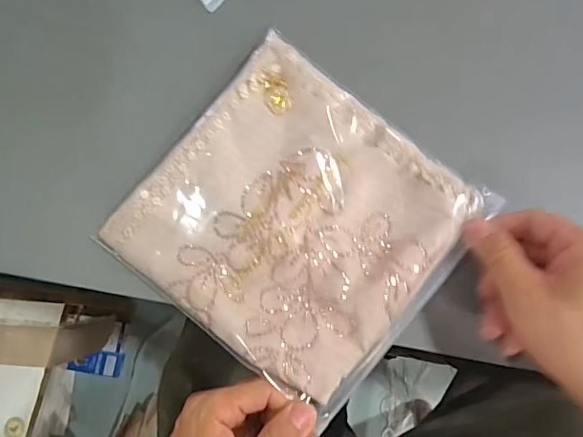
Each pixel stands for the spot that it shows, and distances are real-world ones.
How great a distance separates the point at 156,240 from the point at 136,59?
0.189 meters

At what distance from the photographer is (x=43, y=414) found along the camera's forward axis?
923mm

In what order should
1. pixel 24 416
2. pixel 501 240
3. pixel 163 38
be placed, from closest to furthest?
pixel 501 240
pixel 163 38
pixel 24 416

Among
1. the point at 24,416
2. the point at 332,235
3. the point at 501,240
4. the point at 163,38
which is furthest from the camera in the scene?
the point at 24,416

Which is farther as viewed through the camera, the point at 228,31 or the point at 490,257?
the point at 228,31

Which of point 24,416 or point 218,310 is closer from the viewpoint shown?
point 218,310

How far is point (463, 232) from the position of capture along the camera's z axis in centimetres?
32.1

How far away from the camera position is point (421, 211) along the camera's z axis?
32.9cm

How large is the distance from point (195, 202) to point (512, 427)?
1.100 ft

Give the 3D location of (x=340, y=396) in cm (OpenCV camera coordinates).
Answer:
(3.2, 11.7, 31.9)

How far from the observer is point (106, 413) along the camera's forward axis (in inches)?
38.08

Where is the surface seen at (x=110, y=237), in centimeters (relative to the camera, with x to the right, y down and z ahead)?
(-12.3, 1.3, 33.5)

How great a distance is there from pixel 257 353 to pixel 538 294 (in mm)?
173

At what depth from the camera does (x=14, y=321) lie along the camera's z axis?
70.3 cm

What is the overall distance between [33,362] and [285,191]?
0.552 meters

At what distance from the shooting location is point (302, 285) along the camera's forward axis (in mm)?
325

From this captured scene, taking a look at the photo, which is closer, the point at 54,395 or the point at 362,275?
the point at 362,275

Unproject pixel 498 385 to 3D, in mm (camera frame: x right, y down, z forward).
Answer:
(191, 154, 444)

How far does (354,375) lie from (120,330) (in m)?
0.769

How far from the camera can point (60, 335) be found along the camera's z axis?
0.705 m

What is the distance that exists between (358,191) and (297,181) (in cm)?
4.4

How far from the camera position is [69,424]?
0.960 meters

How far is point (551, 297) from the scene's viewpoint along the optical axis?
0.884 feet
